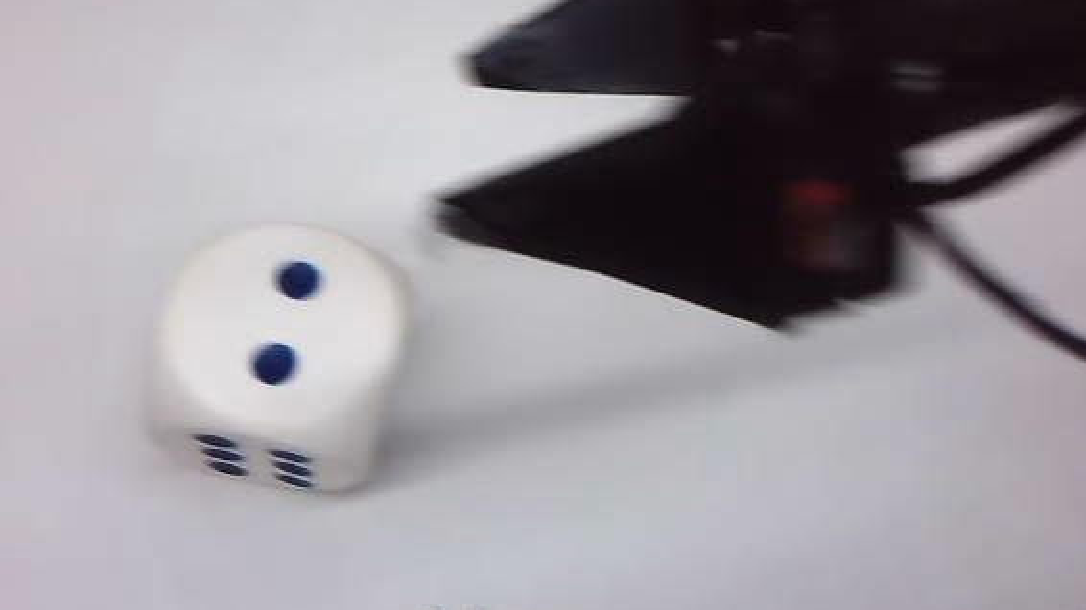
Q: Estimate how far from the lens the white table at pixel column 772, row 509 is.
A: About 402 mm
Q: The dice: how wide?
A: About 79 mm
Q: Tell me how far it is between the dice at pixel column 283, row 353 and the white table.
A: About 235 mm
